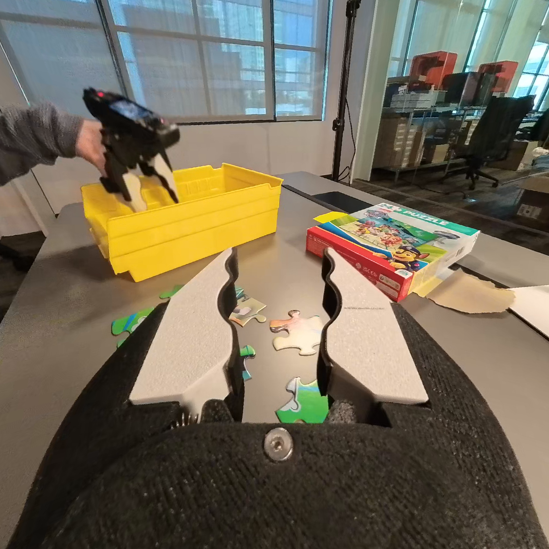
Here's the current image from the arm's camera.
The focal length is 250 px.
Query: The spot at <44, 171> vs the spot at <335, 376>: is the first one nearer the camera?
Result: no
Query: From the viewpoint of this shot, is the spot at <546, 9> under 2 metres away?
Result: no
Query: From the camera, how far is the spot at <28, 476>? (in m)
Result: 0.18 metres
